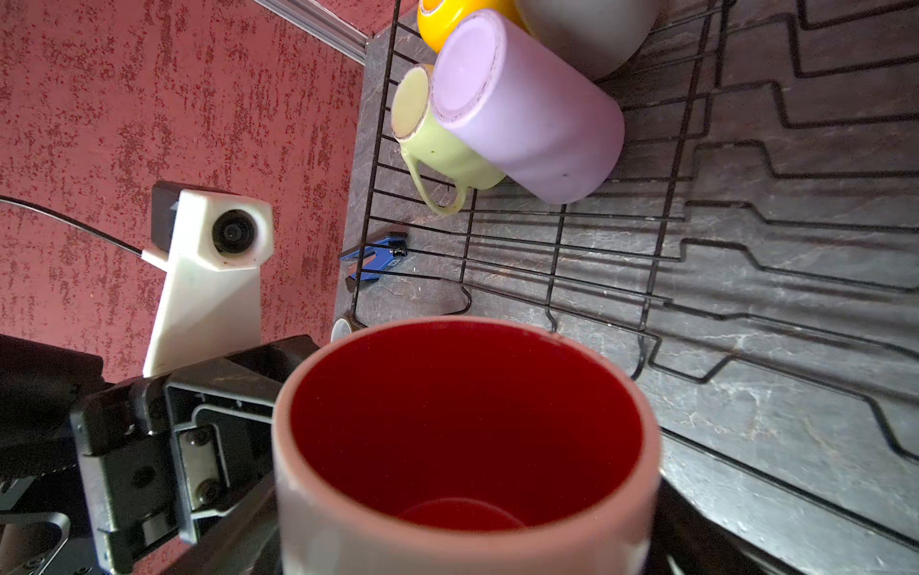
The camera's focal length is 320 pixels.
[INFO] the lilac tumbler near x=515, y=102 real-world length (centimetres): 14.0
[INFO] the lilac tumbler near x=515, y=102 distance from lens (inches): 6.9
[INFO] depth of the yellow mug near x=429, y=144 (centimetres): 26.6
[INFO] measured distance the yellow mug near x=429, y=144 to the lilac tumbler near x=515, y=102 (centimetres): 10.6
